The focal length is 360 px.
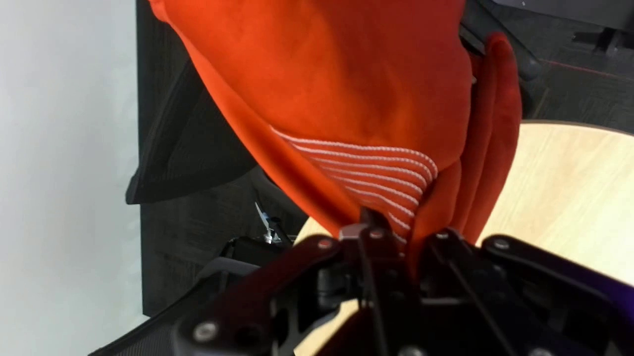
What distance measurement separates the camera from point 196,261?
1.84 metres

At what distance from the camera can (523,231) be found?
0.63 m

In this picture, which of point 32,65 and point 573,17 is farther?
point 32,65

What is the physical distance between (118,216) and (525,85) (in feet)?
5.59

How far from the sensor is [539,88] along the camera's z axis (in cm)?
124.7

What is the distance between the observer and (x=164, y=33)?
4.631 feet

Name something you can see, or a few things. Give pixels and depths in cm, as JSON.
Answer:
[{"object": "jacket", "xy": [366, 89], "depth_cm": 14.6}]

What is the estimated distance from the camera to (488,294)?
0.09m

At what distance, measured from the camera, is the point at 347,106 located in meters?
0.14

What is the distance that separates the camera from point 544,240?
63.0 centimetres

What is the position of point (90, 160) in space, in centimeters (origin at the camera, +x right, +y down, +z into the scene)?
(-84.7, -7.1, 134.5)

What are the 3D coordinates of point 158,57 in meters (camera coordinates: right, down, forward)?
(-0.645, -0.489, 1.455)

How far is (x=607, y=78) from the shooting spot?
1.19 m

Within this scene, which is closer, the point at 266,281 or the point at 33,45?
the point at 266,281

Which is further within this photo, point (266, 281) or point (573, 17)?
point (573, 17)

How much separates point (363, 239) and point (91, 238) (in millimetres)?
1667

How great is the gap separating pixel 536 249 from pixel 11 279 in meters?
1.55

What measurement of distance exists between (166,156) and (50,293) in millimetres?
1230
